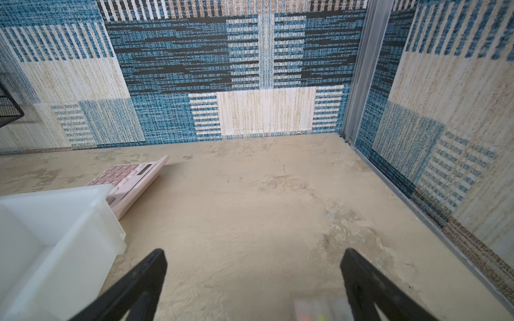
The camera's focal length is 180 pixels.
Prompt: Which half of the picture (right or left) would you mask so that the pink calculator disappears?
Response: Left

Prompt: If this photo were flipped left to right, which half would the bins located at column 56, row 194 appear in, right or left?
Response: Right

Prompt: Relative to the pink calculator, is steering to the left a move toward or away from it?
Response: Toward

